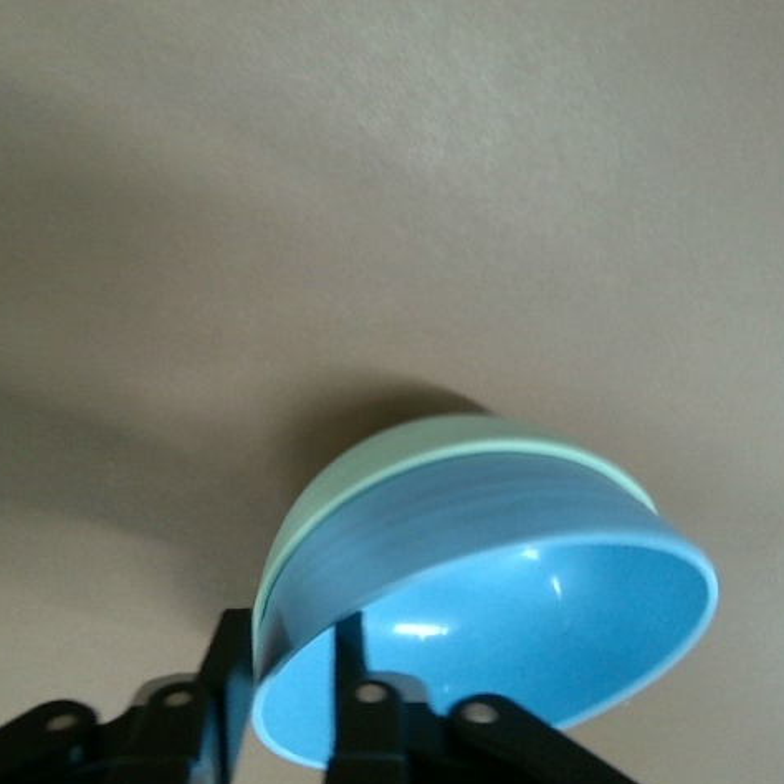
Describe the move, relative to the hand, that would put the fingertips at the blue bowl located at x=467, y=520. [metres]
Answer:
right 0.042 / up 0.035 / back 0.007
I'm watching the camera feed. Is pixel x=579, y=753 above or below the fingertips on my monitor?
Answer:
below
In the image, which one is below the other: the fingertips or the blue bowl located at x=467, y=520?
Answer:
the fingertips
